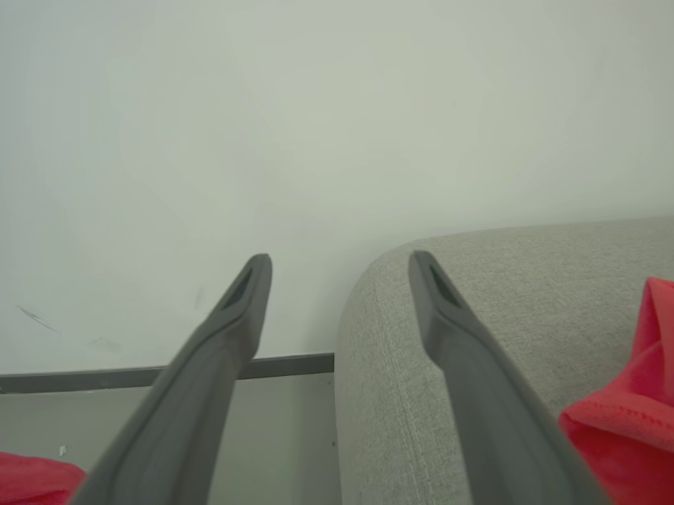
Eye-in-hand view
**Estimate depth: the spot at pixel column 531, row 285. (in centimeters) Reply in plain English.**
The range from the camera to the spot at pixel column 531, row 285 is 24.6 centimeters.

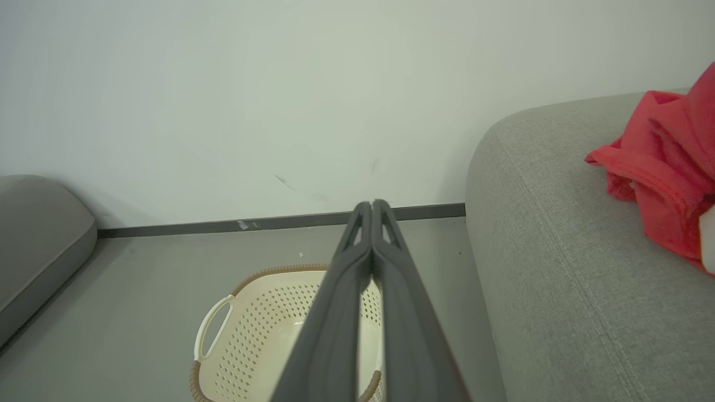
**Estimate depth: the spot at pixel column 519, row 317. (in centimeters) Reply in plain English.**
The range from the camera to the spot at pixel column 519, row 317 is 26.7 centimeters.

